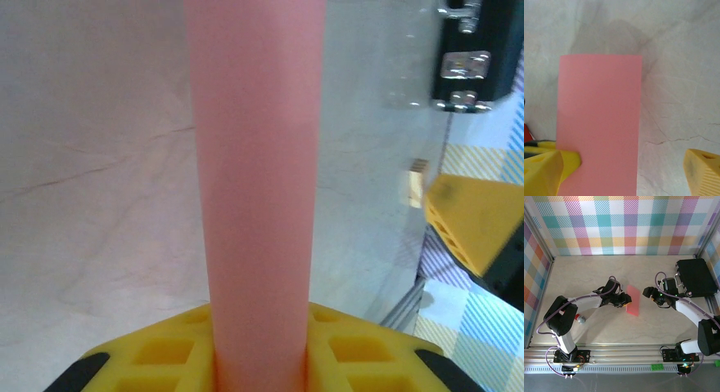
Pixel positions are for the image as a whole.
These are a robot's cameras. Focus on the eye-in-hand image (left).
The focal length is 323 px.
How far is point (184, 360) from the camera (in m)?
0.069
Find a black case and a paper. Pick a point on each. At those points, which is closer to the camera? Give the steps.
Black case: at (479, 49), depth ≈ 34.0 cm
Paper: at (254, 163), depth ≈ 5.1 cm
Depths: 5.1 < 34.0
Answer: paper
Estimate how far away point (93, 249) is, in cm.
12.5
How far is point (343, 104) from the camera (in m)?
0.242
